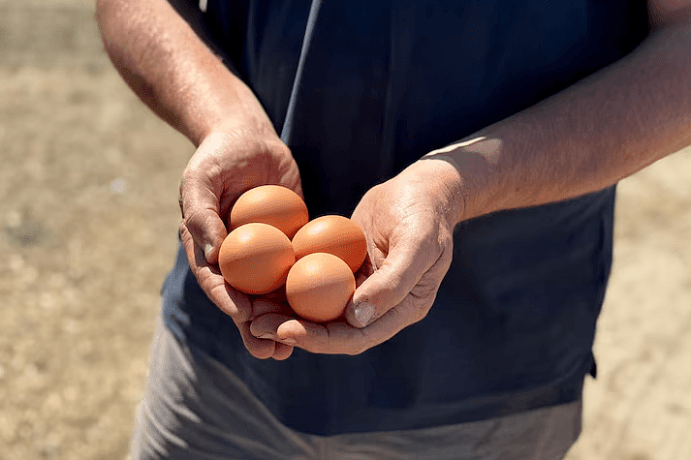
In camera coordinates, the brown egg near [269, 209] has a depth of 83.8 cm.
